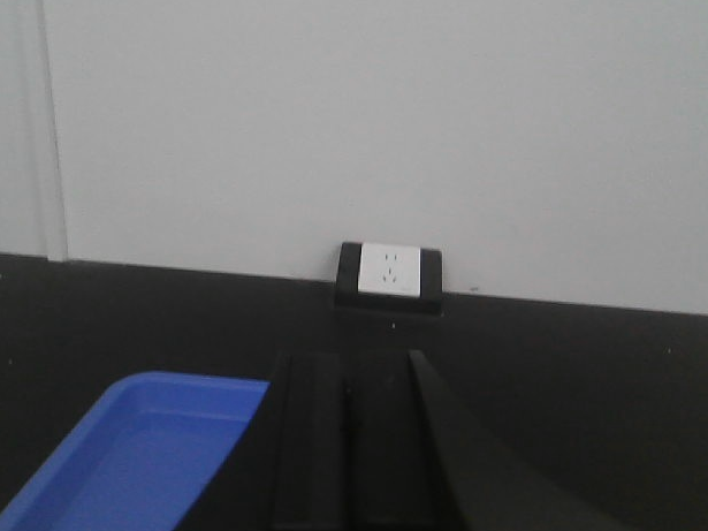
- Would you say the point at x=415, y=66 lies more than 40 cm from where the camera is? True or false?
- True
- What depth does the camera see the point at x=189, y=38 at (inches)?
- 29.4 in
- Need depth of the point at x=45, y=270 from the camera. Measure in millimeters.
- 823 mm
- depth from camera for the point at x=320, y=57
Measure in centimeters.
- 74.4 cm
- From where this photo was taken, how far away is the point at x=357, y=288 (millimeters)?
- 768 mm
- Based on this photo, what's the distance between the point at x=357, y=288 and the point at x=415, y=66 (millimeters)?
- 304 mm
